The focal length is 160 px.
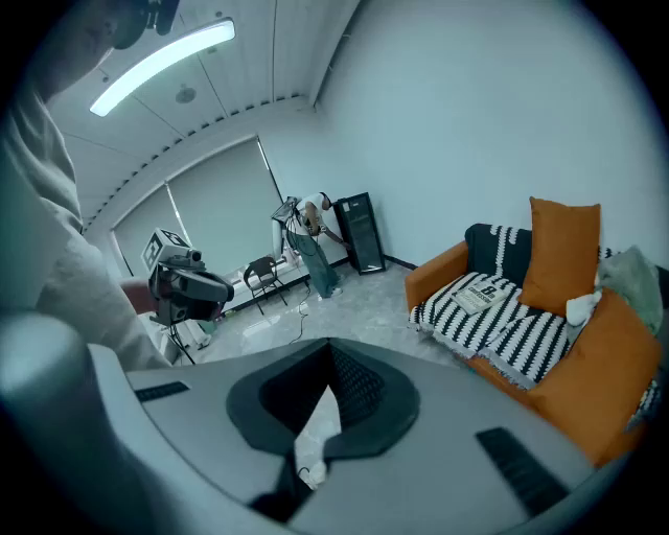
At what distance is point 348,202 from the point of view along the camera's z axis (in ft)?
6.564

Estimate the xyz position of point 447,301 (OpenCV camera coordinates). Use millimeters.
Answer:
(648, 204, 785)

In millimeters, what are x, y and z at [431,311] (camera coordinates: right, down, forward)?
(549, 263, 804)

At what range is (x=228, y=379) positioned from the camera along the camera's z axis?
5.0 cm

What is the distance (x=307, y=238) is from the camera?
1.900 metres

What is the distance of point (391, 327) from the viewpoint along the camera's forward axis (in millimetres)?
1299

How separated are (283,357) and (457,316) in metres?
0.928

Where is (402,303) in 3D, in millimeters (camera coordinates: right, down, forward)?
(692, 384, 1515)

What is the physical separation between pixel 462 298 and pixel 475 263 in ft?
1.445

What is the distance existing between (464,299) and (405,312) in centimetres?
72.9

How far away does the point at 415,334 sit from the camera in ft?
3.700

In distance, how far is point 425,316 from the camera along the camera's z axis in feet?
2.698

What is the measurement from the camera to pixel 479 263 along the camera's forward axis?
0.909m

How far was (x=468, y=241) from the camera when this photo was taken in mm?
951

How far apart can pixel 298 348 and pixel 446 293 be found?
1050mm

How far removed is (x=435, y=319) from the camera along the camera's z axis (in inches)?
29.91
